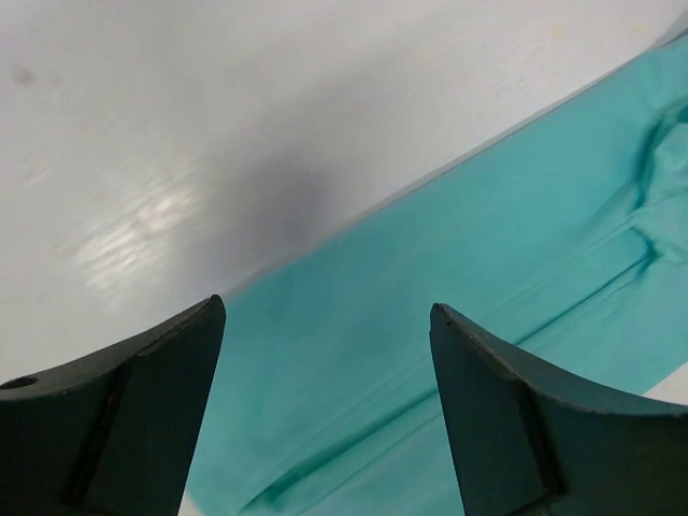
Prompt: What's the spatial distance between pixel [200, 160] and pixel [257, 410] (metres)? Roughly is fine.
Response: Somewhere around 0.15 metres.

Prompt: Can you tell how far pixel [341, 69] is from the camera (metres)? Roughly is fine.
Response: Looks like 0.25 metres.

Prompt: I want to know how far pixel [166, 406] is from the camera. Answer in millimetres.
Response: 103 millimetres or so.

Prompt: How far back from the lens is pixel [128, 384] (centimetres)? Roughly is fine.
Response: Its depth is about 9 centimetres.

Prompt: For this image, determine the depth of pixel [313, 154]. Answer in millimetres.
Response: About 250 millimetres from the camera.

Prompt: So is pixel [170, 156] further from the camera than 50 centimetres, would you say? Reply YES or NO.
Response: NO

